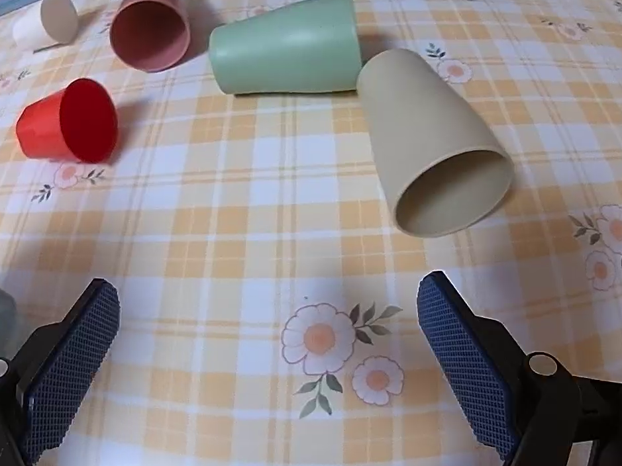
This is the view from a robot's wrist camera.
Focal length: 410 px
- Which horizontal direction does the red cup at column 73, row 123 take toward the beige cup at column 430, row 186 in this image, right or left?
= right
- Imagine someone sliding the teal cup at column 302, row 46 over to the red cup at column 73, row 123. Right or left, in the image?
= left
- Is the 120 mm finger gap too small to fit the teal cup at column 302, row 46? Write 1 for yes and 0 for no.
= 0
- To drag the teal cup at column 302, row 46 across to the red cup at column 73, row 123, does it go up or down in the image?
= down
- If the beige cup at column 430, row 186 is your reference, is the teal cup at column 302, row 46 up or down in this image?
= up
